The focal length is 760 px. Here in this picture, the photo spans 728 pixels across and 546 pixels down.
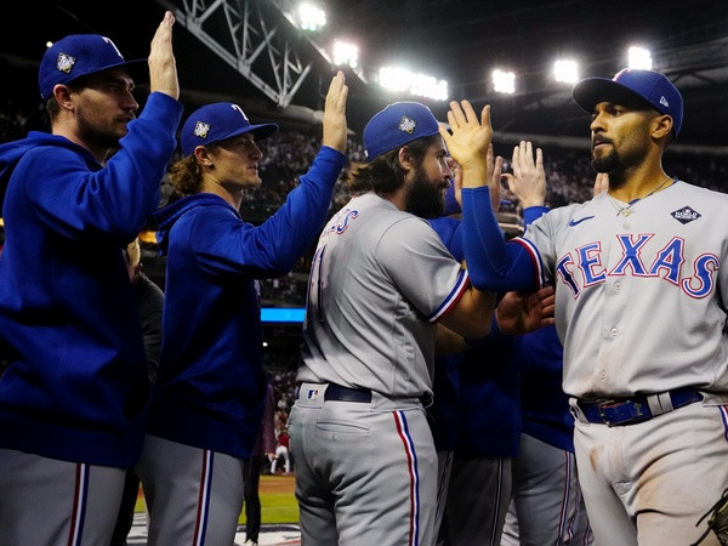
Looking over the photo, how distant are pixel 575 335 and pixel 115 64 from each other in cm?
179

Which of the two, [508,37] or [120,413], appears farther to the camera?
[508,37]

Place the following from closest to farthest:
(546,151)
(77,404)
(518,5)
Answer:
(77,404) < (518,5) < (546,151)

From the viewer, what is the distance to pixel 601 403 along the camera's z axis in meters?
2.42

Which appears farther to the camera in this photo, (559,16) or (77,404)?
(559,16)

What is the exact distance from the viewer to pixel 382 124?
10.2 ft

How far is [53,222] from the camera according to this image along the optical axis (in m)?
2.21

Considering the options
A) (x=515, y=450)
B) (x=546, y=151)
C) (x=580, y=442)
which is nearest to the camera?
(x=580, y=442)

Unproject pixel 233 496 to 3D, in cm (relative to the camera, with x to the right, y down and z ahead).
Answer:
(-44, 76, 260)

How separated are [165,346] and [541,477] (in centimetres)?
212

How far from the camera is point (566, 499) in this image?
3.91m

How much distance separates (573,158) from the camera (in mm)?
32184

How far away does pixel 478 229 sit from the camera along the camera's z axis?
2.49 metres

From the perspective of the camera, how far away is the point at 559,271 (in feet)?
8.75

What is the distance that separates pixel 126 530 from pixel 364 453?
7.94ft

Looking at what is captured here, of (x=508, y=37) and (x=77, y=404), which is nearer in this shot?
(x=77, y=404)

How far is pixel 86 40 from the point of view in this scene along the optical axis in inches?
103

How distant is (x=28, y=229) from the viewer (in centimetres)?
228

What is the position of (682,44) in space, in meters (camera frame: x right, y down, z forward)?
(11.39, -8.18, 26.84)

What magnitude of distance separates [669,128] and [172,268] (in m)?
1.88

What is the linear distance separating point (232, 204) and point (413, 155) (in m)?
0.77

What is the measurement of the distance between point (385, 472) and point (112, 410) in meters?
0.86

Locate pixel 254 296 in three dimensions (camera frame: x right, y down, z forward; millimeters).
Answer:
(-411, 89, 2889)
